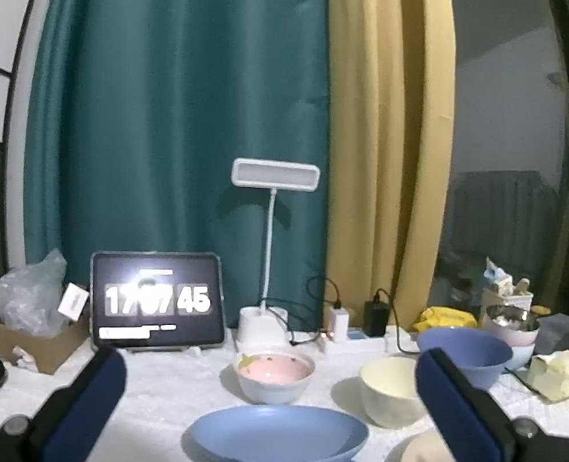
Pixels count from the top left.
Out of the surface at (x=398, y=83) and the surface at (x=251, y=396), the one further from the camera is the surface at (x=398, y=83).
As the crow flies, the surface at (x=183, y=155) to the surface at (x=245, y=12) is 310 mm.
Of the surface at (x=75, y=356) and the surface at (x=183, y=155), the one nearer the lens is the surface at (x=75, y=356).
The surface at (x=487, y=241) is at a depth of 1014 mm.
The distance from the surface at (x=487, y=241) to the surface at (x=398, y=83) is 656 mm.
Measured from the camera, the surface at (x=245, y=12) is 580 mm away.
The surface at (x=555, y=369) lies at roughly 400 mm from the camera.
